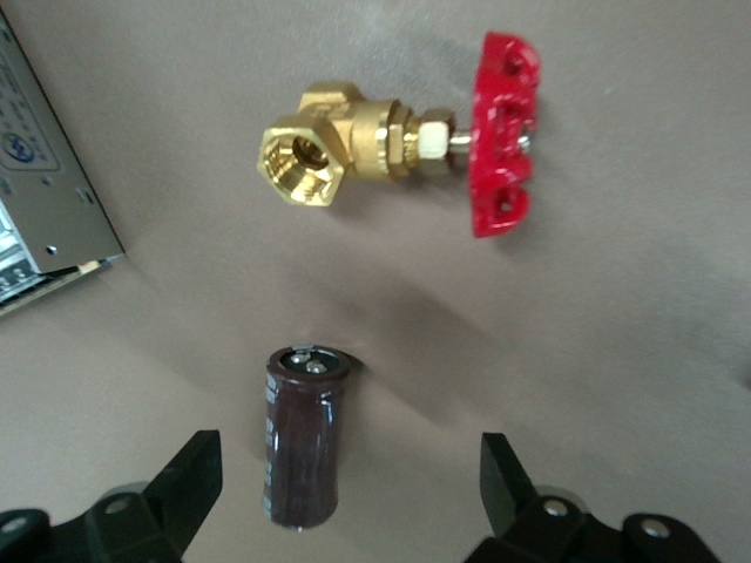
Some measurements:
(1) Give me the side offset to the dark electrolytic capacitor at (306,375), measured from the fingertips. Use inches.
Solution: 0.6 inches to the left
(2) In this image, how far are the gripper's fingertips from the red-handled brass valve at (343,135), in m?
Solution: ~0.111 metres
